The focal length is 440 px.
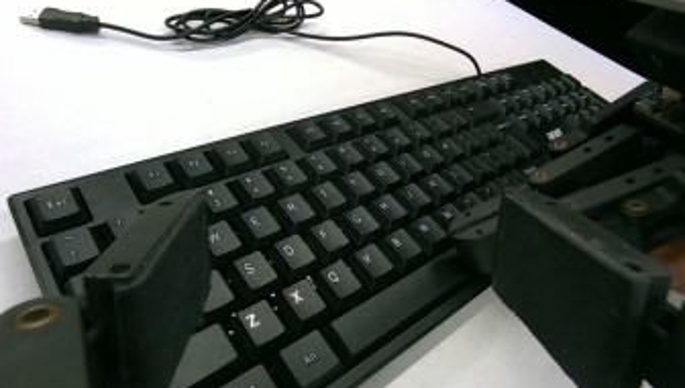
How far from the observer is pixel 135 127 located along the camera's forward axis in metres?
0.23

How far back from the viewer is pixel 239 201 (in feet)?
0.62

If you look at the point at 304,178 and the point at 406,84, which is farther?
the point at 406,84

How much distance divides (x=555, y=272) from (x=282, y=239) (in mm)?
113

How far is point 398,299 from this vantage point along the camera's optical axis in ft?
0.58

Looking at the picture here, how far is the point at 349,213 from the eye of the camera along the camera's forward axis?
0.20m

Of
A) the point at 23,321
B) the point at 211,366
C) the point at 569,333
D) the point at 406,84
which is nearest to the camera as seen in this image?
the point at 23,321

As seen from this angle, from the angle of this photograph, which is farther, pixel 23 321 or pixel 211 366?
pixel 211 366

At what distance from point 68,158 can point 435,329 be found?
18.5 cm

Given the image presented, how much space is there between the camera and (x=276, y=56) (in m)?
0.32

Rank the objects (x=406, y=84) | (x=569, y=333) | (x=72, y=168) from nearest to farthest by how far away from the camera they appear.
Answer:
(x=569, y=333), (x=72, y=168), (x=406, y=84)

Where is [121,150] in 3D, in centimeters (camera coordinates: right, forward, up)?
(-11.0, 21.2, 2.2)

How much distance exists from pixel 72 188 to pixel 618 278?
178mm

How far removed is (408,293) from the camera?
0.18 m

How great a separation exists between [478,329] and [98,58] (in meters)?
0.26

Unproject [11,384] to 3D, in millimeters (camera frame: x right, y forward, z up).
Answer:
(-38, 49, -22)

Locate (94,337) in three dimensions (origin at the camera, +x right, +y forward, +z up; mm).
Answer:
(-35, 61, -20)

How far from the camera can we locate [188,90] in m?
0.26

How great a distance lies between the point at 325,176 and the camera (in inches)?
8.25

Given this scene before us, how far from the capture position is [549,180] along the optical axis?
0.19 meters

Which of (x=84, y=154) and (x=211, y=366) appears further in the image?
(x=84, y=154)

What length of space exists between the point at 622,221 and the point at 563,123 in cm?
18.8

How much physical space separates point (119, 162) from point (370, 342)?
14.4 cm
